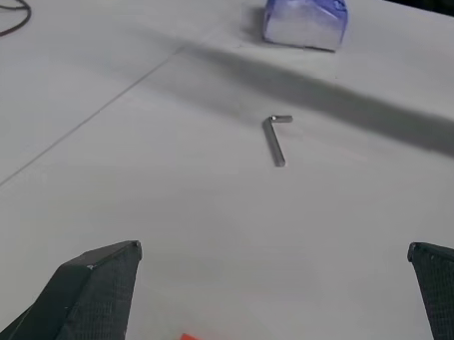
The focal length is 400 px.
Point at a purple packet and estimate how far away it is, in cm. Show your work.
Position in the image: (304, 13)
Opposite edges: (266, 8), (347, 19)
Span in pixels = √((347 − 266)² + (19 − 8)²) = 82 px
Physical span ≈ 9.6 cm
Distance from the camera = focal length × physical span ÷ span in pixels = 400 × 9.6 ÷ 82 = 46.8 cm
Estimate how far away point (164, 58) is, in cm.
41.2
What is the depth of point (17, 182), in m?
0.267
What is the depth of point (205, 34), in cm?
46.7
